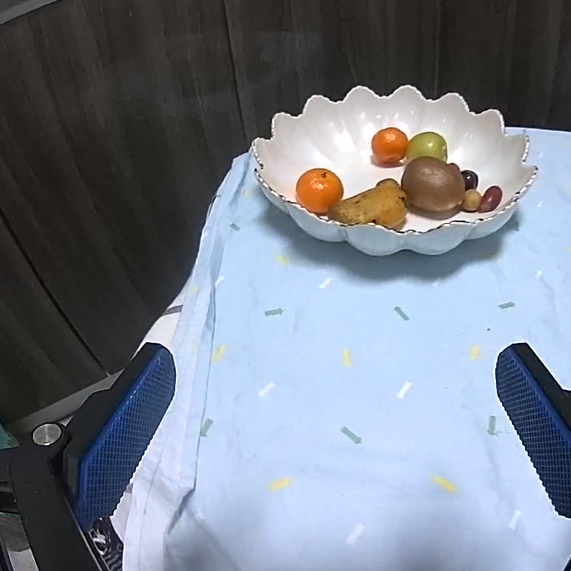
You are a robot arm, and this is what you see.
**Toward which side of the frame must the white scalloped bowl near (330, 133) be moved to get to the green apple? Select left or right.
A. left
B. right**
B

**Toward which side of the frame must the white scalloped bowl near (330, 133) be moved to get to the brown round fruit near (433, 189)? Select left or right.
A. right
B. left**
A

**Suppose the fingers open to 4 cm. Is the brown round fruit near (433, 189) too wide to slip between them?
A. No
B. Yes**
B

